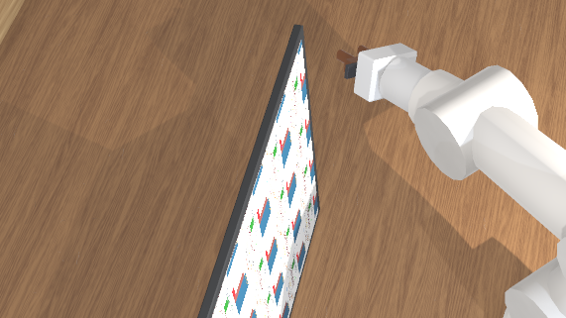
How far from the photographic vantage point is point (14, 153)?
127.2 cm

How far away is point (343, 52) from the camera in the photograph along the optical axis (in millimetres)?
1134

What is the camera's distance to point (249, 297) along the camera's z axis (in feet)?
2.555

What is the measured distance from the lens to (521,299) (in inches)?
37.36

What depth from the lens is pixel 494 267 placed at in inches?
44.12

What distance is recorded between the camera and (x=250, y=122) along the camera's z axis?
4.160 ft

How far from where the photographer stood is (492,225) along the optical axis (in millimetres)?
1152

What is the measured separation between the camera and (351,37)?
4.383 feet

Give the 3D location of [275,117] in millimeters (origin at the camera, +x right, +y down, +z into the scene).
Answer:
(-7, -34, 757)

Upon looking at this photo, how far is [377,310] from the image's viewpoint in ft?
3.618
